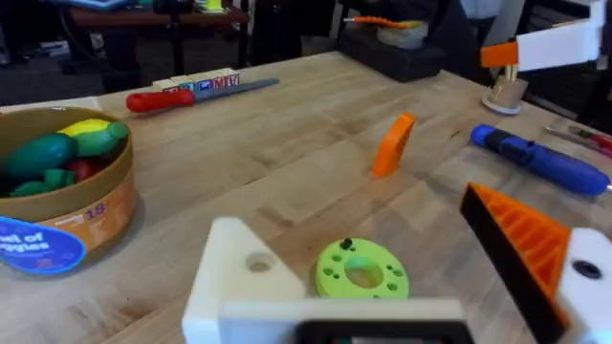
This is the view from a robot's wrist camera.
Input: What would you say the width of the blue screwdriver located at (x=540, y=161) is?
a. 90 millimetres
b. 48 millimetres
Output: b
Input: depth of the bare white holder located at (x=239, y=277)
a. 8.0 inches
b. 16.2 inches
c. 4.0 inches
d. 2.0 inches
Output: c
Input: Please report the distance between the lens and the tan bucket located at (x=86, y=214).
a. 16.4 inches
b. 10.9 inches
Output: b
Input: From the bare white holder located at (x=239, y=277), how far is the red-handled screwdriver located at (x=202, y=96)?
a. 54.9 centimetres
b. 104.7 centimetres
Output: a
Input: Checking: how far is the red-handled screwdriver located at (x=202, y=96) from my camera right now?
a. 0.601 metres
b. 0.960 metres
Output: a
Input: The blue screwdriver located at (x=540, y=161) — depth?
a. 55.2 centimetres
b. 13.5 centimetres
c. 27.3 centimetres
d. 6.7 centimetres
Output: a
